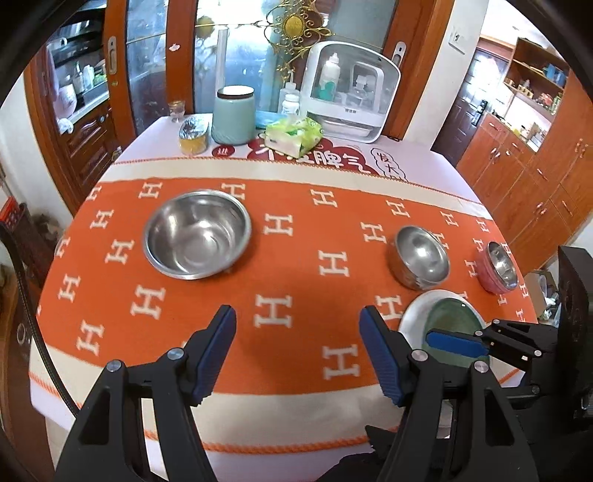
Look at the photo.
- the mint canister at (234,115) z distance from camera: 0.440 meters
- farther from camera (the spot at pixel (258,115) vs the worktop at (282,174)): The spot at pixel (258,115)
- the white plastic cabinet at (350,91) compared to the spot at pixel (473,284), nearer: The spot at pixel (473,284)
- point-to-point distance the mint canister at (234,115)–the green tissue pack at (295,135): 0.150 meters
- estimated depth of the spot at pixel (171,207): 0.304 meters
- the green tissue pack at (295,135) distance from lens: 0.467 meters
